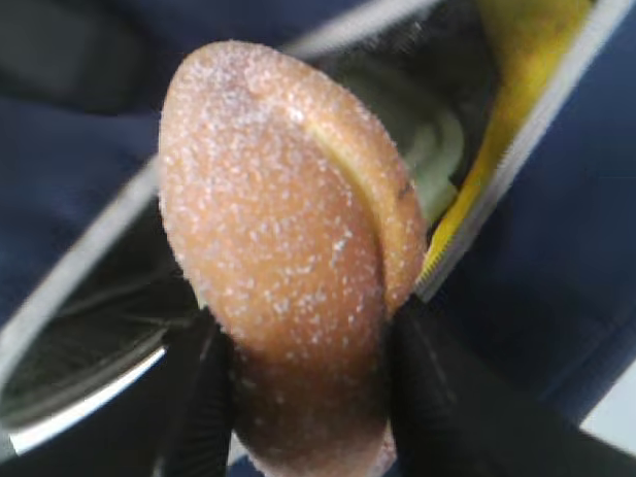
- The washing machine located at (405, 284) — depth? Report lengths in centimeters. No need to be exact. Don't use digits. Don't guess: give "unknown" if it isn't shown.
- unknown
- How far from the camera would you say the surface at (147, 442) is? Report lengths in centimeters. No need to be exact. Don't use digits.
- six centimetres
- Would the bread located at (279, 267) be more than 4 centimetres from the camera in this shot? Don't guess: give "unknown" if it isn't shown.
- yes
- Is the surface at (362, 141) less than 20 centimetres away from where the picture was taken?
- yes
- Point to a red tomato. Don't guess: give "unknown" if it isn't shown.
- unknown
